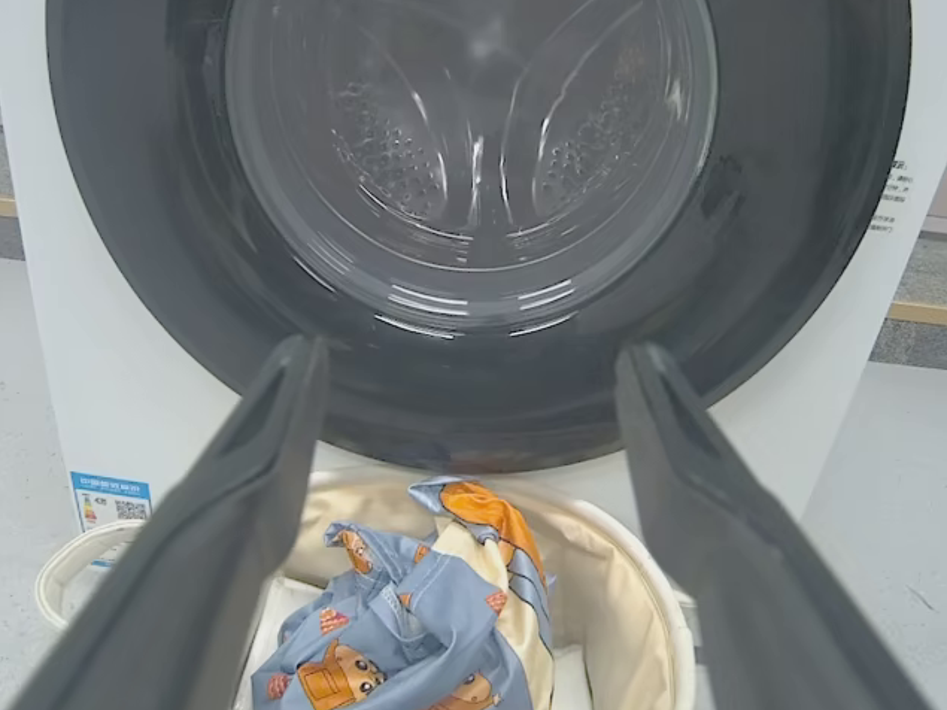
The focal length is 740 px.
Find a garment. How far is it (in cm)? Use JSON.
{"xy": [409, 674], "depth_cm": 42.3}
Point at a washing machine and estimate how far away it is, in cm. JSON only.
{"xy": [494, 41], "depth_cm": 44.6}
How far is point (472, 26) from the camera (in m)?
0.444
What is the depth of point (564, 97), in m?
0.457
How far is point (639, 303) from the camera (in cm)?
48.6
